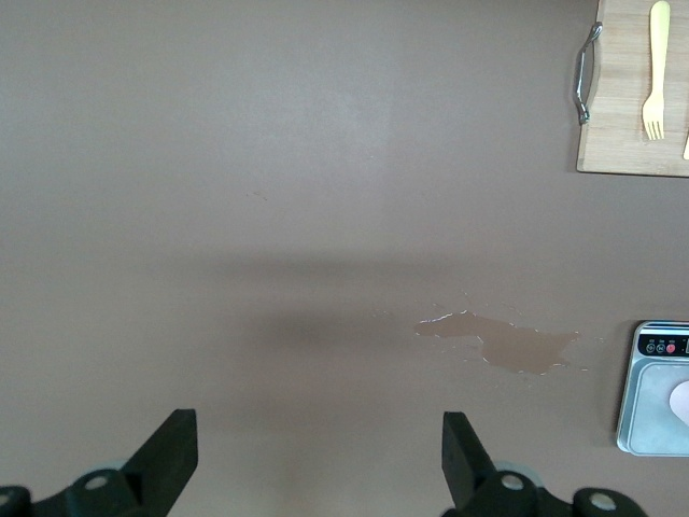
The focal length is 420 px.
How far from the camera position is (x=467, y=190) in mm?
547

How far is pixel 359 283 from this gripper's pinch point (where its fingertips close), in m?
0.406

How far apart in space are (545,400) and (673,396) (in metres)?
0.166

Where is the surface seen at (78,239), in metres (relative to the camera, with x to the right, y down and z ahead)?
(-0.355, -0.031, 0.545)

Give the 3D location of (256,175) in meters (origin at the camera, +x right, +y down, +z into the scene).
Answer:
(-0.117, -0.113, 0.535)

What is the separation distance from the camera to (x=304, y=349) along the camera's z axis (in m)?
0.584

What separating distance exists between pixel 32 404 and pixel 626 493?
89.8 cm

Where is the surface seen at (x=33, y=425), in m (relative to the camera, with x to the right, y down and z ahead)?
(-0.451, 0.234, 0.595)

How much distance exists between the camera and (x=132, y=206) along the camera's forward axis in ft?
1.766

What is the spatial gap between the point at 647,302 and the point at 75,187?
0.791 m

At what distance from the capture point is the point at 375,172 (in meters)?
0.539

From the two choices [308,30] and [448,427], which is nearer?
[448,427]

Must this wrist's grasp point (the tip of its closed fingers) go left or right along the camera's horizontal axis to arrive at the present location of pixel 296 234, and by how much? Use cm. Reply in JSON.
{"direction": "left", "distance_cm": 5.7}

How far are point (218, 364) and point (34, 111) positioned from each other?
15.55 inches

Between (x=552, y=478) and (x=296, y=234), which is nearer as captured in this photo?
(x=296, y=234)

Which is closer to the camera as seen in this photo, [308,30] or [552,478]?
[308,30]

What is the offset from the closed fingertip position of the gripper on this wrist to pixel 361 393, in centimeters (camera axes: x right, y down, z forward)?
(2.9, 12.6, 43.6)

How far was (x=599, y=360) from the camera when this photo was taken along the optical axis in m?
0.601

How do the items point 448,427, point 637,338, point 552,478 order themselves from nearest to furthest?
point 448,427
point 637,338
point 552,478

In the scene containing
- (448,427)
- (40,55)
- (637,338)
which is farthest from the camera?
(637,338)

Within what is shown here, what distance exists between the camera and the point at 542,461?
2.071 ft

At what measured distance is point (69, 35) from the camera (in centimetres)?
49.6

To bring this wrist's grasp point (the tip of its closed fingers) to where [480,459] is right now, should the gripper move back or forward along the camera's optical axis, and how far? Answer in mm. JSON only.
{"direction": "back", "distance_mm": 48}

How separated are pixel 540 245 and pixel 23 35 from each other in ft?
2.288

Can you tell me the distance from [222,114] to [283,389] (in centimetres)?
37.9

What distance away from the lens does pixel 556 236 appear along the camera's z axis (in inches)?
22.18

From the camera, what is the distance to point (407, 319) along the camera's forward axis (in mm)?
580
